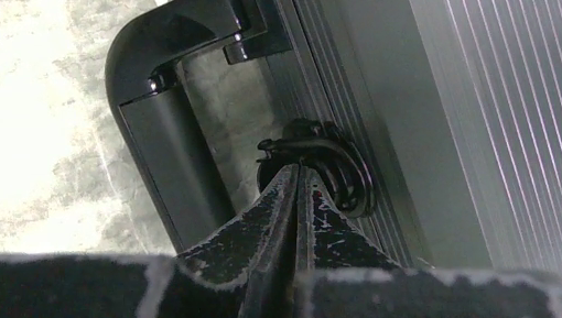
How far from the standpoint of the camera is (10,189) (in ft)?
0.56

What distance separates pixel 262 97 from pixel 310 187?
8.6 centimetres

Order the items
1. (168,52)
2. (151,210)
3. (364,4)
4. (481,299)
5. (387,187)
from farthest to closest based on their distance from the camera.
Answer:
(151,210), (168,52), (387,187), (364,4), (481,299)

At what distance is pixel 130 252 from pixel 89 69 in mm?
70

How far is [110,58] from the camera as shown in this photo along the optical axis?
0.16 m

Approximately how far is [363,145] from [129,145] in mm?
86

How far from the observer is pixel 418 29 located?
10.9 centimetres

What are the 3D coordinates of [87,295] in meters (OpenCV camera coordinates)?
(-0.013, 0.009, 0.035)

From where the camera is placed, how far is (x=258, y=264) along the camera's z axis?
0.08 metres

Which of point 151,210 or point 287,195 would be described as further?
point 151,210

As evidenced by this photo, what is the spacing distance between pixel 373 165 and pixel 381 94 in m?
0.03

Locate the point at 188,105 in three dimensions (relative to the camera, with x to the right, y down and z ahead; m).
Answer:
(-0.032, -0.019, 0.169)

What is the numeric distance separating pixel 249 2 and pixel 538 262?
0.375ft

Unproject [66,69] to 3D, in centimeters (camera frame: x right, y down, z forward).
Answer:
(-7.6, -3.2, 17.4)

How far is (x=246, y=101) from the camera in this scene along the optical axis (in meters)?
0.20

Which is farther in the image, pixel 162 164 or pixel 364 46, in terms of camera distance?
pixel 162 164

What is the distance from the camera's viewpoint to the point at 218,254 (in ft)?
0.27

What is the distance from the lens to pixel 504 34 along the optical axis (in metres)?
0.12

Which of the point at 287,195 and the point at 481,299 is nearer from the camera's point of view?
the point at 481,299

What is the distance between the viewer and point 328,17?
0.12 metres

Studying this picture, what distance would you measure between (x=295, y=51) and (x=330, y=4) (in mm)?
33

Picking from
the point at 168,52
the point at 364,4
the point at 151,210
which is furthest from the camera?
the point at 151,210

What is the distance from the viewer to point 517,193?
12.6 centimetres
